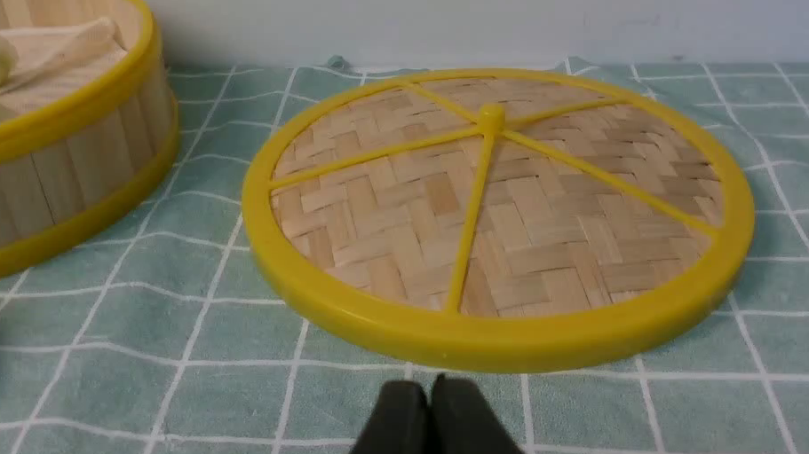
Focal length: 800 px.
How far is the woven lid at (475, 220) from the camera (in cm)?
37.4
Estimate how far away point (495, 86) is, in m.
0.48
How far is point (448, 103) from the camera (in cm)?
44.8
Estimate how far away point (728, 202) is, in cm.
37.8
